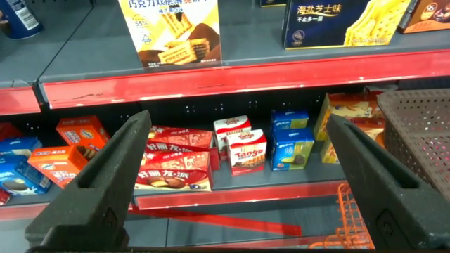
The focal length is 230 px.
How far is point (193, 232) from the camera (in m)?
0.931
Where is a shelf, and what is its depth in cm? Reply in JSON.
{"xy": [210, 80], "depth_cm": 33.3}
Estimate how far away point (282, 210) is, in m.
0.960
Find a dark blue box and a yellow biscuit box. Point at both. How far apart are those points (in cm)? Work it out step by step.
Dark blue box: pixel (337, 20), depth ≈ 31.9 cm
Yellow biscuit box: pixel (169, 28), depth ≈ 28.2 cm
Gap in the image plane ≈ 22.6 cm
Depth gap = 31.9 − 28.2 = 3.7 cm
Total distance = √(gap in the image plane² + depth gap²) = √(22.6² + 3.7²) = 22.9 cm
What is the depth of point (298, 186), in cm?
64.2
